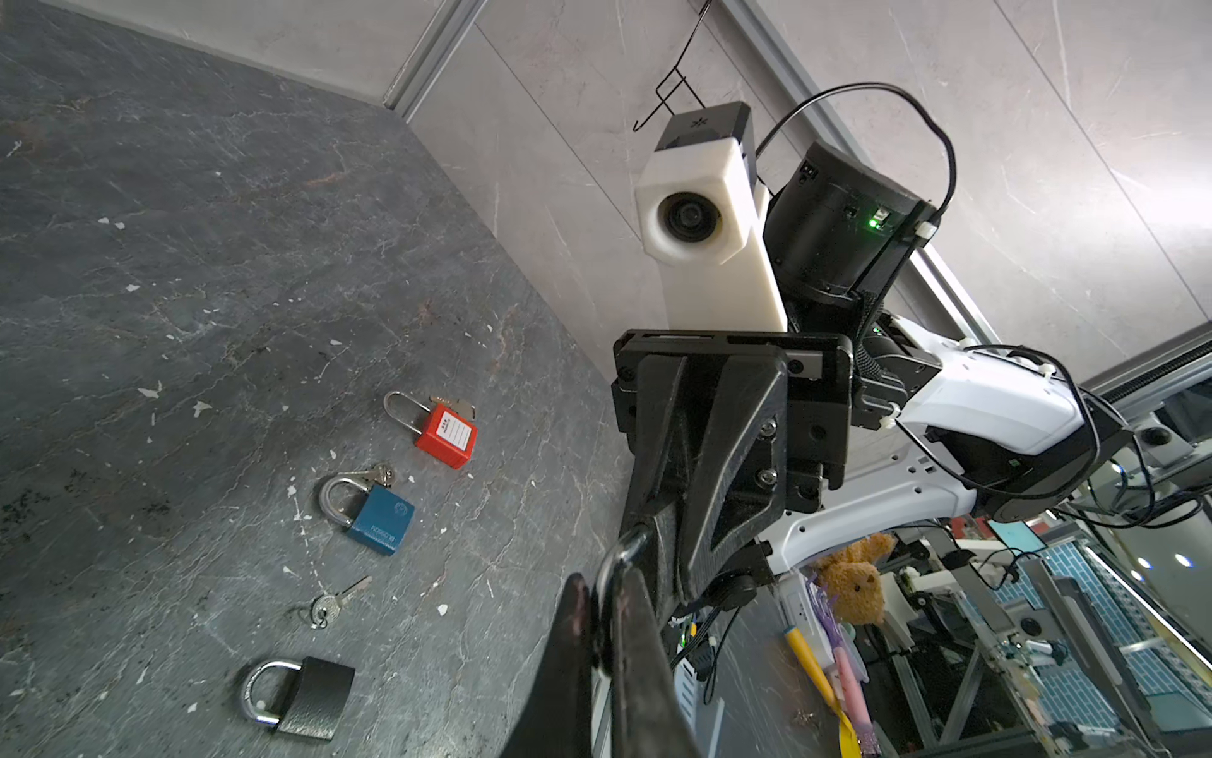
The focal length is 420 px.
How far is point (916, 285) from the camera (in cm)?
61.2
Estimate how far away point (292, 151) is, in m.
0.46
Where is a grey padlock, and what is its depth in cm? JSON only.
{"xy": [322, 685], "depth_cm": 22.9}
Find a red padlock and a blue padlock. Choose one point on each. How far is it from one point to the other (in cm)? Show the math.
Red padlock: at (448, 435), depth ≈ 38.1 cm
Blue padlock: at (385, 517), depth ≈ 30.4 cm
Offset in the image plane ≈ 4.5 cm
Depth offset = 38.1 − 30.4 = 7.7 cm
Distance = √(offset in the image plane² + depth offset²) = √(4.5² + 7.7²) = 8.9 cm
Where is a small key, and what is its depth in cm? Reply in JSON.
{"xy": [326, 609], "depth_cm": 25.9}
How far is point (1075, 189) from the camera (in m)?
0.54
